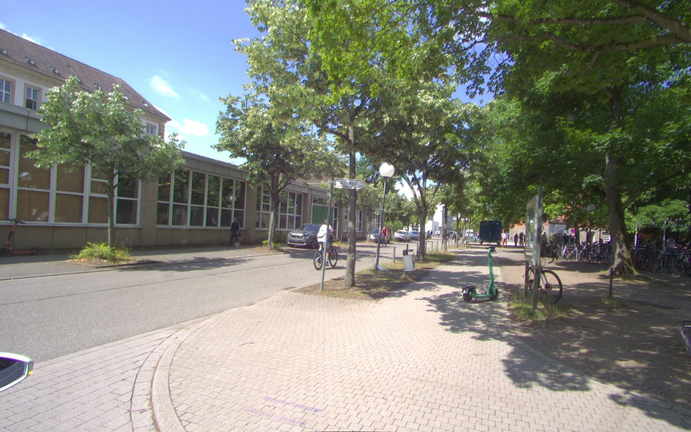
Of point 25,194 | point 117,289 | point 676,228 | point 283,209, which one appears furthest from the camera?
point 676,228

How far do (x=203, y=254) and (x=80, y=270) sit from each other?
6117mm

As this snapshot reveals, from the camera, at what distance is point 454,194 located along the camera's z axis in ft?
76.4

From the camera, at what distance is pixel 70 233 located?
1381cm

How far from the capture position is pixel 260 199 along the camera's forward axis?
25119 mm

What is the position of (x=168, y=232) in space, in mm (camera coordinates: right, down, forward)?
(-9034, 490, 17961)

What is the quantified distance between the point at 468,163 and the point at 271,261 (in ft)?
34.0

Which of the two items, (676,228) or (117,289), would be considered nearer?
(117,289)

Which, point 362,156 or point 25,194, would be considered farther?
point 25,194

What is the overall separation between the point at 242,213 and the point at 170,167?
436 inches

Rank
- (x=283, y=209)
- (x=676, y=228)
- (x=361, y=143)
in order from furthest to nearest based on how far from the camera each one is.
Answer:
(x=676, y=228)
(x=283, y=209)
(x=361, y=143)

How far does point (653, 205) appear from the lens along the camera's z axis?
36.0 meters

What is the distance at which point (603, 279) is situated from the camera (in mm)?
12116

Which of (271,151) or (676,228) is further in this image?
(676,228)

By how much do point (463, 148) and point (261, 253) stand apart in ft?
36.9

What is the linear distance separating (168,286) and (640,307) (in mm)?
10704

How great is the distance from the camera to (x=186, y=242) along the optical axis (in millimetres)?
19088

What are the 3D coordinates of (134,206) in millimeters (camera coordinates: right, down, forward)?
(-9946, -712, 16601)

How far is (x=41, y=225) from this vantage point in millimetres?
12913

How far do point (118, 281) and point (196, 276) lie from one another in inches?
76.1

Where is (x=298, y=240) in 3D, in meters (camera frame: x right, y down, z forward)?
(-3.17, 1.14, 23.59)

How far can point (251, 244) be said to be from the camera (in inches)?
933

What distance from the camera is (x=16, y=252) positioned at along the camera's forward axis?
12.3m
